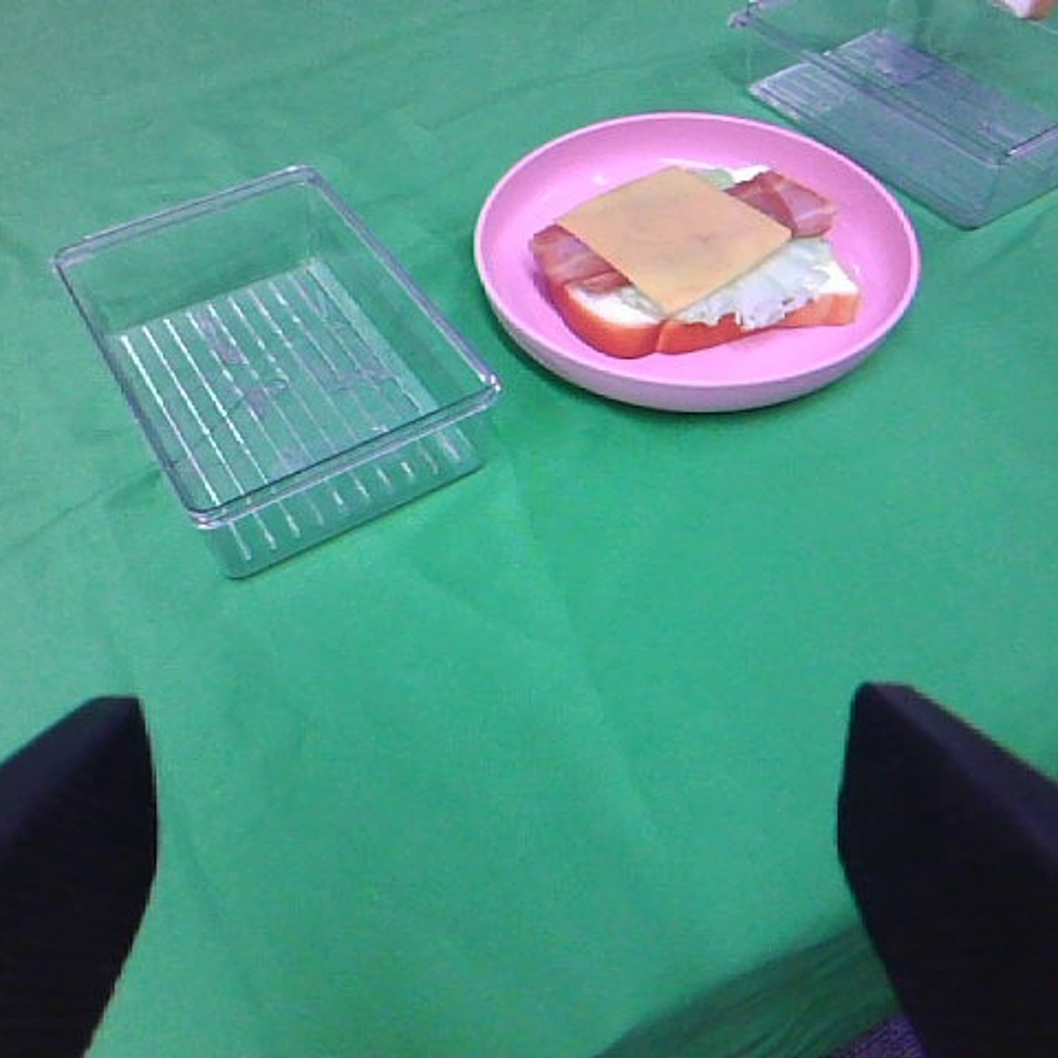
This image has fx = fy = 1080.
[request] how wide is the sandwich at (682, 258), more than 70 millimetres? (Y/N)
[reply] Y
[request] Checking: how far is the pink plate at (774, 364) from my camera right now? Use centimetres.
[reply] Around 50.4 centimetres
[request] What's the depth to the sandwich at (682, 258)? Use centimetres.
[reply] Around 51.2 centimetres
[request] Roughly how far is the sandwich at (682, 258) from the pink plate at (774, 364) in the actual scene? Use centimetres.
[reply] Around 6.6 centimetres
